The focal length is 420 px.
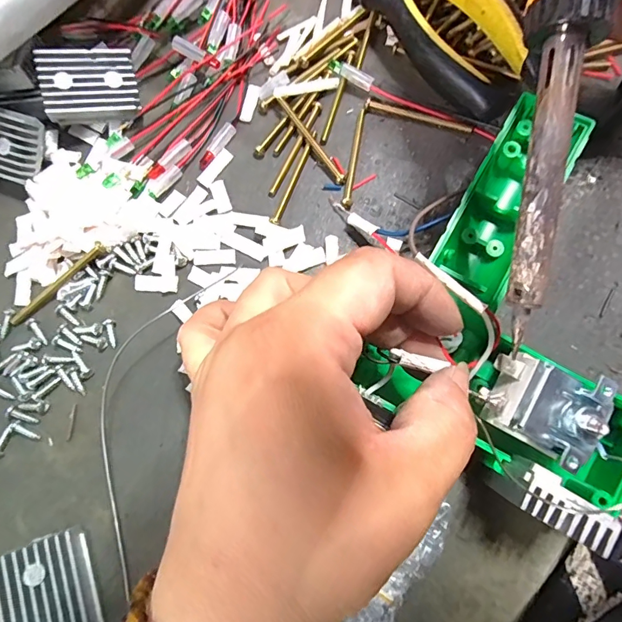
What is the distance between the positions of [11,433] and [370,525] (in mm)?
175

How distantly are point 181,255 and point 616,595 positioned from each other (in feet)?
0.714

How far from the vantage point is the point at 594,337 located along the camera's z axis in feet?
0.635

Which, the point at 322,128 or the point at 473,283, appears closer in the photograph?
the point at 473,283

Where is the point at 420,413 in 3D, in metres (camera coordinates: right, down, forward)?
(0.032, 0.030, 0.122)

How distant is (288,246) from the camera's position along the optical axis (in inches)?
8.14

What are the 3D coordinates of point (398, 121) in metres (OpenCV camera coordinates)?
(0.046, -0.099, 0.221)

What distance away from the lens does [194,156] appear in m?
0.220

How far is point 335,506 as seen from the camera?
9.9 cm

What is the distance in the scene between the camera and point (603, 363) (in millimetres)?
191

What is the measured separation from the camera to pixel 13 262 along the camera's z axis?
209 mm

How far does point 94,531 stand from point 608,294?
10.03 inches

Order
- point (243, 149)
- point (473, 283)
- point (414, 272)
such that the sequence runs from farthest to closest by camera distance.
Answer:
point (243, 149) > point (473, 283) > point (414, 272)

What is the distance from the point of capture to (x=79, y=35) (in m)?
0.238

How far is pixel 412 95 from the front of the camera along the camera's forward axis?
0.743 feet

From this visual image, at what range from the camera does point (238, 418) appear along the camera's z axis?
10.5 centimetres

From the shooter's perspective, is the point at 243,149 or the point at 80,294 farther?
the point at 243,149

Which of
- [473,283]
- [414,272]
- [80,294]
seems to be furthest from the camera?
[80,294]

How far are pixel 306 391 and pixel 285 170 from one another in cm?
14.7

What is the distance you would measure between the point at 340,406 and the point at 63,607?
0.493 ft

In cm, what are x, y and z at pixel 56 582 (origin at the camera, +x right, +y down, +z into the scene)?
(-10.0, 10.7, 16.6)

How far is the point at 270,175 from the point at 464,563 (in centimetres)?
20.1

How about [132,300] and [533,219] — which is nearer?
[533,219]
